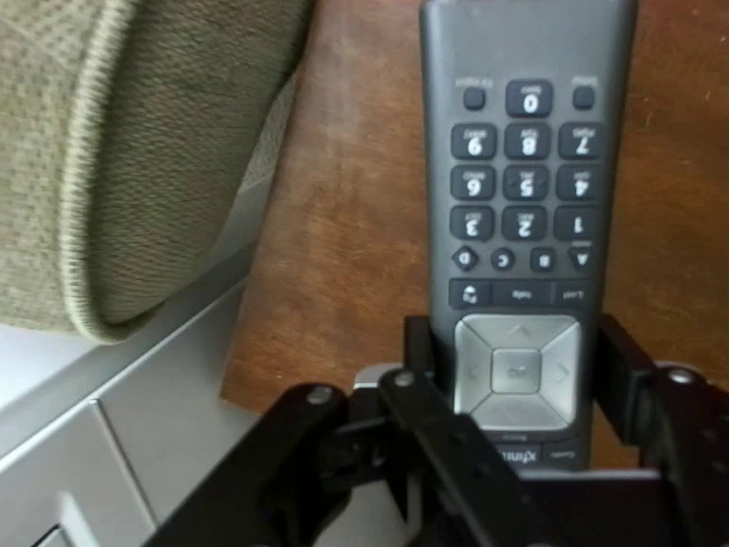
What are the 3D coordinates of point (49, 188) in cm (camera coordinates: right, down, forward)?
(-10.1, -2.7, 19.0)

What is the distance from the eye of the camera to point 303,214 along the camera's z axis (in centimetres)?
29.5

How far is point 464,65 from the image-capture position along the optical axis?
0.430ft

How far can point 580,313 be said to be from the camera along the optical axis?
14.5 centimetres

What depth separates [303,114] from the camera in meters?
0.279

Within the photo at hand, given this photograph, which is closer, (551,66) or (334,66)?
(551,66)

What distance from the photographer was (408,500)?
0.107m

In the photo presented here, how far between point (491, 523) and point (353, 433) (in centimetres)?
4.6

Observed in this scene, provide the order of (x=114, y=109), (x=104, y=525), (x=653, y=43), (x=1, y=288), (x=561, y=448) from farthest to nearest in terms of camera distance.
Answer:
(x=104, y=525)
(x=653, y=43)
(x=1, y=288)
(x=114, y=109)
(x=561, y=448)

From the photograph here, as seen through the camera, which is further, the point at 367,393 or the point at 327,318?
the point at 327,318

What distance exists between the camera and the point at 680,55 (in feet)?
0.790

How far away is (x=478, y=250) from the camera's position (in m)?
0.143

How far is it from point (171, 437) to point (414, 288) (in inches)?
6.50

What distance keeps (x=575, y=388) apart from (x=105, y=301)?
0.601 feet

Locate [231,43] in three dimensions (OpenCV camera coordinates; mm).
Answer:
(-52, -91, 227)

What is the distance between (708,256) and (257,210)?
0.249 m

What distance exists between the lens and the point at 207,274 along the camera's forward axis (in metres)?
0.364

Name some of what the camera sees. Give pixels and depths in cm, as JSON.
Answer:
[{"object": "black remote", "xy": [528, 205], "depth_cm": 13.9}]
